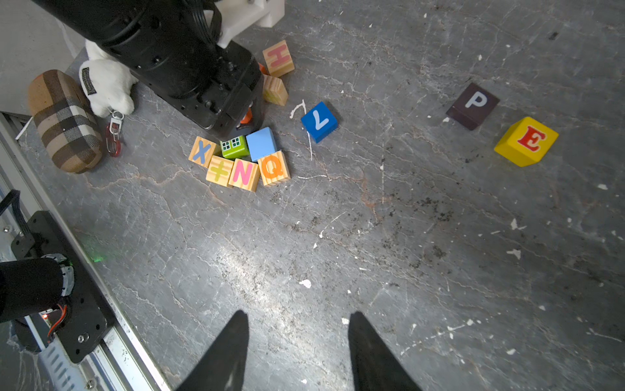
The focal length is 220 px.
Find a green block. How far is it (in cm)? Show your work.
Pixel: (235, 148)
Edges: (222, 152), (247, 145)
Size in the image = sqrt((247 - 222)^2 + (152 - 145)^2) = 26 px
Real size ≈ 3.0 cm
Depth = focal length * real size / size in the image = 220 * 3.0 / 26 = 25.4 cm
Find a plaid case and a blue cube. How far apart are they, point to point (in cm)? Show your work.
Plaid case: pixel (57, 99), depth ≈ 29.8 cm
Blue cube: pixel (320, 123), depth ≈ 23.7 cm
Offset in the image plane ≈ 35.6 cm
Depth offset = 29.8 - 23.7 = 6.1 cm
Straight-line distance = sqrt(offset in the image plane^2 + depth offset^2) = sqrt(35.6^2 + 6.1^2) = 36.1 cm
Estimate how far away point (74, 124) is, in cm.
28.8
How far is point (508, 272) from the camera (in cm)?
20.0
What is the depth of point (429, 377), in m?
0.204
